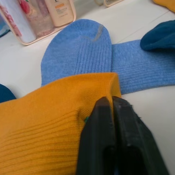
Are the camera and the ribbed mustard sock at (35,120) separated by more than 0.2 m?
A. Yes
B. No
B
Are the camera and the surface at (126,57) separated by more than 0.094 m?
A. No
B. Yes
B
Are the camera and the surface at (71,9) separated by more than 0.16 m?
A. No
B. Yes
B
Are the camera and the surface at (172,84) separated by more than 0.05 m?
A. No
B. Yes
B
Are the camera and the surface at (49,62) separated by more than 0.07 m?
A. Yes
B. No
A
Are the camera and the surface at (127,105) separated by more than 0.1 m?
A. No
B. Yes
A
